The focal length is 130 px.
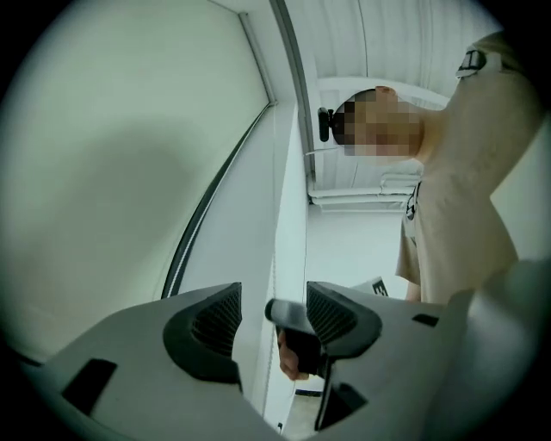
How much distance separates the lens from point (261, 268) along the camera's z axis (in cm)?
23.4

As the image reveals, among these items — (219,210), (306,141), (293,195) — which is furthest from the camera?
(306,141)

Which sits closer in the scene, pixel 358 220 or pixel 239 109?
pixel 239 109

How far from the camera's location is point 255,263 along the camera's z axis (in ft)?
0.792

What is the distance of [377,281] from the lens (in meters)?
0.144

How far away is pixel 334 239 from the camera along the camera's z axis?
177.6 cm

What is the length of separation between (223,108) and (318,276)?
5.925 feet

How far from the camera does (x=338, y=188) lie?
2051 mm

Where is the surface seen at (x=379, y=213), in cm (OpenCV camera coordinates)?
(166.5, -12.9, 178.3)

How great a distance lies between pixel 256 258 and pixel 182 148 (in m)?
0.329

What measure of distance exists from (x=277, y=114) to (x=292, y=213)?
704 mm

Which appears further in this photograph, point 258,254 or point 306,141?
point 306,141

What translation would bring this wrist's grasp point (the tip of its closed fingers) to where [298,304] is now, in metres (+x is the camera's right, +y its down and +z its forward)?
(0.014, 0.028, 0.004)

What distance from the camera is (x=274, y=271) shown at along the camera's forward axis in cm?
24.7

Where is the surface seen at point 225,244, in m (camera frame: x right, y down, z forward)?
(-0.114, 0.053, 0.286)

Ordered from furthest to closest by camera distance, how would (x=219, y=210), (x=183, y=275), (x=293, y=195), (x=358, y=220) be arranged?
(x=358, y=220) > (x=293, y=195) > (x=219, y=210) > (x=183, y=275)

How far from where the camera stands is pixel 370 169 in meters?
1.588

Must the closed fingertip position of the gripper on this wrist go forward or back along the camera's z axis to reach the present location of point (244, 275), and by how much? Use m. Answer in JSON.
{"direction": "forward", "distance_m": 0.126}

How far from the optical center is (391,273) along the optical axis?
1.332m

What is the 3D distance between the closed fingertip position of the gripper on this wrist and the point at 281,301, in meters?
0.027

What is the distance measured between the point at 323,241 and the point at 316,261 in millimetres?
309

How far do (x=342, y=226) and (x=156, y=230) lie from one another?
6.744 feet

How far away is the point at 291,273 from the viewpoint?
0.431 meters

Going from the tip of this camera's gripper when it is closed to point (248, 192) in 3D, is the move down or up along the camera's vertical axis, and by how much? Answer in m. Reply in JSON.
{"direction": "up", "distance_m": 0.134}

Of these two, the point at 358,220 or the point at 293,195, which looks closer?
the point at 293,195

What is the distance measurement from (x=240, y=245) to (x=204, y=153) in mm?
302

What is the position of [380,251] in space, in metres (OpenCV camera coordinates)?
(1.466, 0.418, 1.512)
